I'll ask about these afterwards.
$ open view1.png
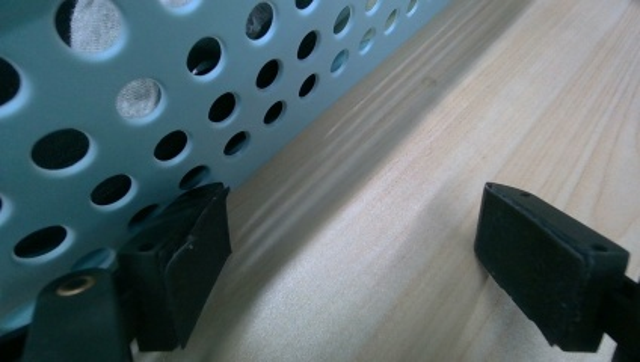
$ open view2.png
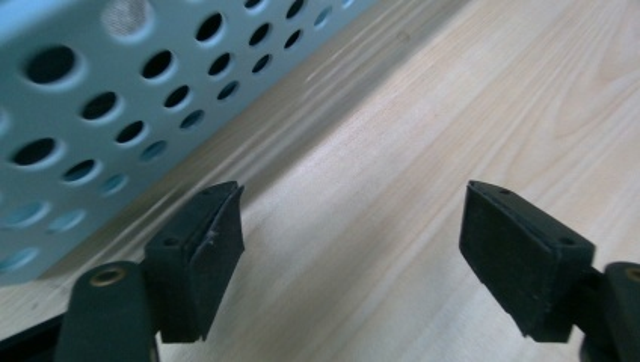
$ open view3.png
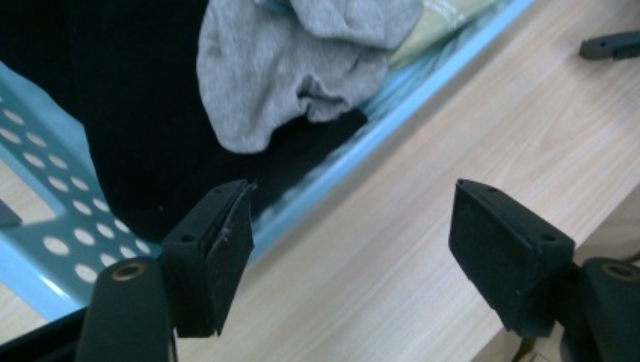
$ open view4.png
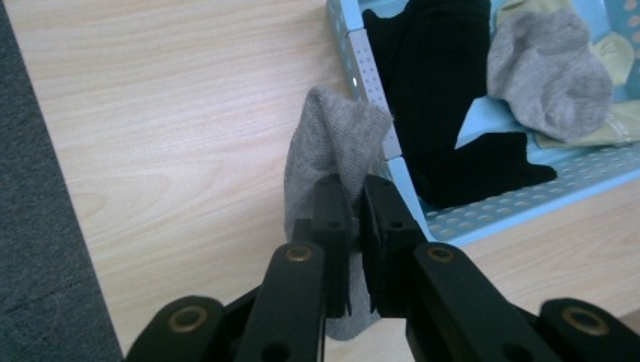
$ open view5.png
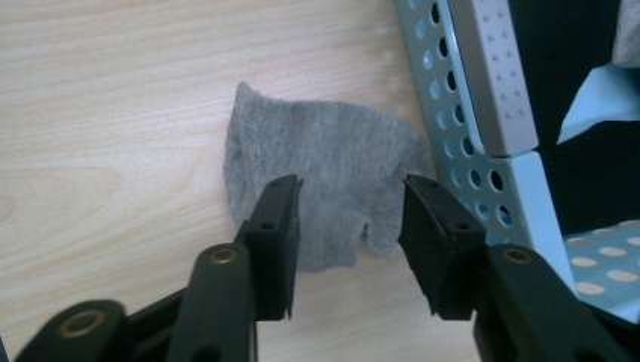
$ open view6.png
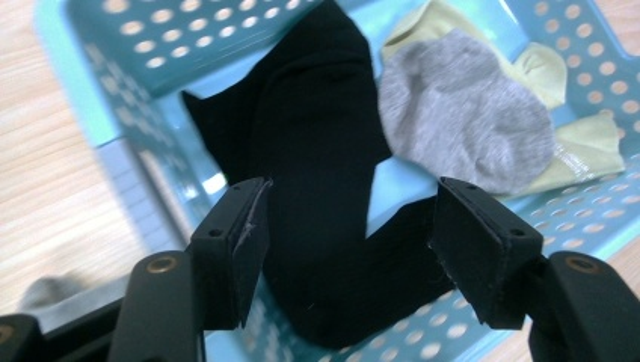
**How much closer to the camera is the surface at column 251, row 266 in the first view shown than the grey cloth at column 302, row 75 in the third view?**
83 mm

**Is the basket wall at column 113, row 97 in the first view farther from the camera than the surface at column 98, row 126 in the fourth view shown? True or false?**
false

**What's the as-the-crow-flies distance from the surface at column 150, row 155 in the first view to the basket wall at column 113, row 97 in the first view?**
17 mm

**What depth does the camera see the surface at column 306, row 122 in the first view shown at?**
119 mm

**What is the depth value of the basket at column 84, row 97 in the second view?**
64 mm

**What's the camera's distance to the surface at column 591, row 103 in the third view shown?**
241 mm

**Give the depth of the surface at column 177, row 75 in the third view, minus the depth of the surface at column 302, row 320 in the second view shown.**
68 mm

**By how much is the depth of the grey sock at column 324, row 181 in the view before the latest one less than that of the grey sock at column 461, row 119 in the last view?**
49 mm

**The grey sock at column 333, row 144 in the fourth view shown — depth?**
109 mm

